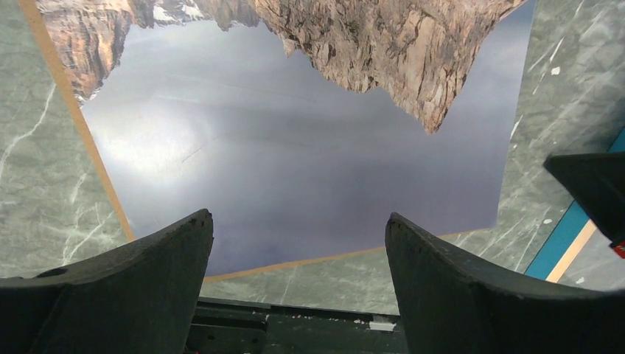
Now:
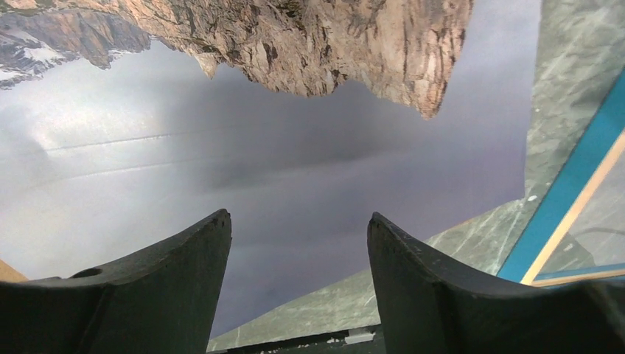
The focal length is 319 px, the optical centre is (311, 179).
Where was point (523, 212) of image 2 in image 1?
[539, 233]
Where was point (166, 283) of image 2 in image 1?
on the gripper
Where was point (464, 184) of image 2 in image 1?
[491, 193]
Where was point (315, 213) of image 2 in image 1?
[371, 191]
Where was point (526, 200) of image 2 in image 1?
[542, 222]
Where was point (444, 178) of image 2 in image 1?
[475, 184]
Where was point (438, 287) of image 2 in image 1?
on the gripper
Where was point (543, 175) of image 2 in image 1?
[558, 201]
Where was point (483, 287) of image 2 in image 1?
on the gripper
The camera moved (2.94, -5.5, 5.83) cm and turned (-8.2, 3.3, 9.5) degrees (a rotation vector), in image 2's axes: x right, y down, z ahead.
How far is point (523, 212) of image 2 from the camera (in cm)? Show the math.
In image 1: (539, 233)
Lens distortion: small
Corrected for the turn = (539, 233) rotated by (8.2, -3.3, -9.5) degrees = (513, 151)
Parallax in y = 151 − 212 = -61 px
Pixels from centre = 151 − 179 = -28 px
Depth = (focal length × move down − pixels from centre × move ahead) / parallax = (319 × (-5.5) − (-28) × 5.83) / (-61) = (-1754.5 − (-163.24)) / (-61) = -1591.26 / (-61) = 26.1 cm
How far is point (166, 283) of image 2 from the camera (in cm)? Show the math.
In image 1: it moves with the camera, so can't triangulate
Depth ≈ 8.2 cm
